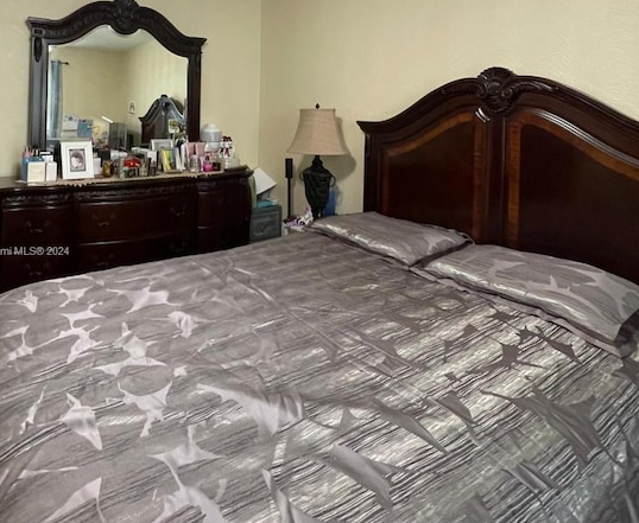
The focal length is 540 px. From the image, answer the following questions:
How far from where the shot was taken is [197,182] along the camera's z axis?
3505 mm

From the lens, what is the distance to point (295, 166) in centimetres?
400

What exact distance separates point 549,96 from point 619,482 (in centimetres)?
165

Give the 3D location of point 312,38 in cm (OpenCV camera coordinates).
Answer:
(-5, -153, 369)

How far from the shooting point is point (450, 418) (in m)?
1.23

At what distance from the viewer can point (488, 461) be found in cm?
111

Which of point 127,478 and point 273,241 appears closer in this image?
point 127,478

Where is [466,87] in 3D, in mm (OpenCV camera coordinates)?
(697, -833, 2602)

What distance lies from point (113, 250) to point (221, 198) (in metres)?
0.80

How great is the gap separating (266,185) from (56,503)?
11.0 feet

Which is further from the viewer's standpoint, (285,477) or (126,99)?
(126,99)

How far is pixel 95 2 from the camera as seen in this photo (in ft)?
10.9

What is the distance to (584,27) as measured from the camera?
7.50 ft

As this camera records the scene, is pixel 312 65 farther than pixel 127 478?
Yes

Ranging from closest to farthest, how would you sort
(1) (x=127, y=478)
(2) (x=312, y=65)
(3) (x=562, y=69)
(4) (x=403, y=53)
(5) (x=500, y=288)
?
(1) (x=127, y=478)
(5) (x=500, y=288)
(3) (x=562, y=69)
(4) (x=403, y=53)
(2) (x=312, y=65)

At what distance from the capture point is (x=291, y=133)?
3987 mm

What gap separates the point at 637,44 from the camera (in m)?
2.14

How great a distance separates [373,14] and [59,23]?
1.90 metres

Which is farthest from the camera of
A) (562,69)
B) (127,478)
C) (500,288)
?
(562,69)

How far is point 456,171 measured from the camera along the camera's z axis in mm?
2703

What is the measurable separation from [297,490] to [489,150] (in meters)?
2.00

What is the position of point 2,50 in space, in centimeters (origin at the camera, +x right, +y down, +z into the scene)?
(-187, -125, 310)

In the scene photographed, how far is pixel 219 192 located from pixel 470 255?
1.92 m
